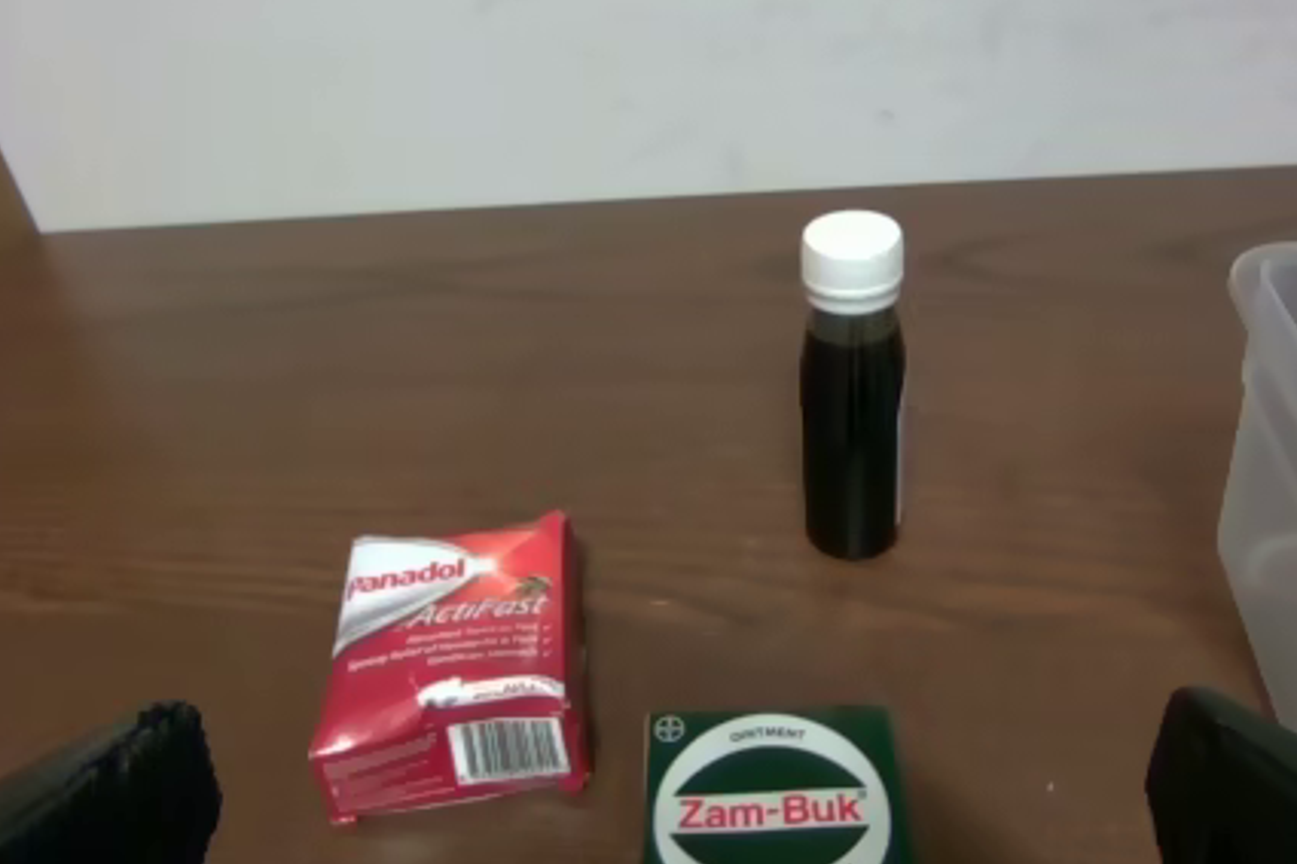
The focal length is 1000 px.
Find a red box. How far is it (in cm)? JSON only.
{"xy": [453, 667], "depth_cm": 27.1}
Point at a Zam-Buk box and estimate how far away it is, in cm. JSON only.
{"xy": [773, 822], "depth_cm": 23.4}
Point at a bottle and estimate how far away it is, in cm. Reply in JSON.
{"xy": [856, 386], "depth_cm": 30.4}
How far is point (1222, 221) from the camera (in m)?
0.512
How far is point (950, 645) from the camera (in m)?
0.304
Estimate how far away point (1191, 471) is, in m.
0.357
